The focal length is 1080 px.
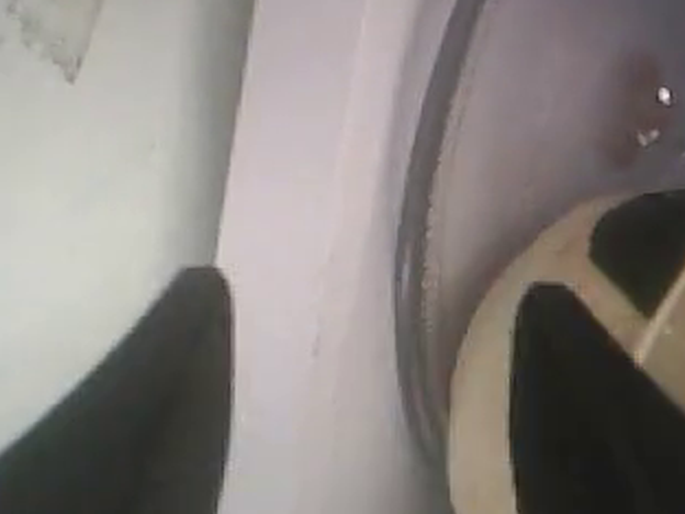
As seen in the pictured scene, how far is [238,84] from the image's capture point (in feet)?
0.810

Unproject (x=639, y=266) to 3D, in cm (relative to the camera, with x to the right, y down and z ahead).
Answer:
(6.5, 0.2, 23.5)

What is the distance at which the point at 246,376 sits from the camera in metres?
0.239

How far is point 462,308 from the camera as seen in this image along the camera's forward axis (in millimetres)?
266

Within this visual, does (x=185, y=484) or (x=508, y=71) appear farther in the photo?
(x=508, y=71)

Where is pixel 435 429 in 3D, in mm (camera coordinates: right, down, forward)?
(22, 41, 265)

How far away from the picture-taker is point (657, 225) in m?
0.251

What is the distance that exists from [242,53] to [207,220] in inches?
1.53

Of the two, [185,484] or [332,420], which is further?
[332,420]

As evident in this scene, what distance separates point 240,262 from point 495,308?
0.209 feet

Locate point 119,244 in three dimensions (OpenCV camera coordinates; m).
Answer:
(-0.047, -0.003, 0.232)

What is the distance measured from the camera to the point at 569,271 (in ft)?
0.819

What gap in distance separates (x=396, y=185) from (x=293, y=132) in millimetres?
25

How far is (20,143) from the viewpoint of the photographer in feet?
0.690

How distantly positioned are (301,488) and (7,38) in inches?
4.33

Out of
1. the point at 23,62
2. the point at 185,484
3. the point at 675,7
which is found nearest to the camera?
the point at 185,484

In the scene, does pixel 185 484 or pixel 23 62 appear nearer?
pixel 185 484

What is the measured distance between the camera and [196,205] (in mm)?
245

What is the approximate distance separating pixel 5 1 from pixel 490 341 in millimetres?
130

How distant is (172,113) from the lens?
0.769 ft

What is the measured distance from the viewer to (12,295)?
21.7 cm

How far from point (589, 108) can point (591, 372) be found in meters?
0.198

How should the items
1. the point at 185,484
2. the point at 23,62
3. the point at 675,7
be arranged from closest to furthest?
the point at 185,484 < the point at 23,62 < the point at 675,7
